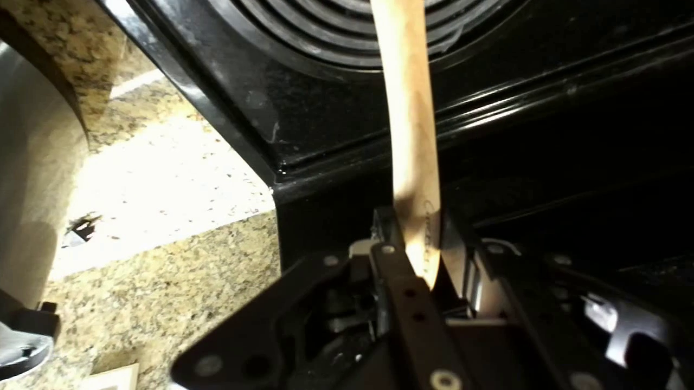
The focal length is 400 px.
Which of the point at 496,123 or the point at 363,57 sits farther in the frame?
the point at 496,123

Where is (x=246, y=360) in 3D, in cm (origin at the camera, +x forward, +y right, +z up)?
(8.3, -2.2, -3.5)

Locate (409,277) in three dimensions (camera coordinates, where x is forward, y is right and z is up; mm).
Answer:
(105, 16, -22)

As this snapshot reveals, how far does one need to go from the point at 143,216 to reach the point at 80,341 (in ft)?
0.563

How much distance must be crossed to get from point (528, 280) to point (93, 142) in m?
0.390

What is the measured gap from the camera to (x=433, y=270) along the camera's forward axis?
171mm

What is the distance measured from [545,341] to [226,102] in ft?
0.830

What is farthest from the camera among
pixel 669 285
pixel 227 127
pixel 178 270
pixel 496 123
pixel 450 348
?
pixel 178 270

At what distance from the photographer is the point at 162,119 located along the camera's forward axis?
0.354 metres

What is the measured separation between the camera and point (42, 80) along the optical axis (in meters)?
0.256

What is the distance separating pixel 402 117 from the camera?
158mm

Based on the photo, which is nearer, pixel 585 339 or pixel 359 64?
pixel 585 339

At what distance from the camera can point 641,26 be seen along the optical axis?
10.94 inches

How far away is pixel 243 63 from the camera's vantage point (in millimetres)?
258

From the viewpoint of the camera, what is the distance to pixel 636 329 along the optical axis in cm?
10.0

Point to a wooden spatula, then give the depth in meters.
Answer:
[412,129], 0.157 meters

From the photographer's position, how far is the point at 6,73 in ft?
0.770

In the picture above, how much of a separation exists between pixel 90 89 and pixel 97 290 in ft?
1.004
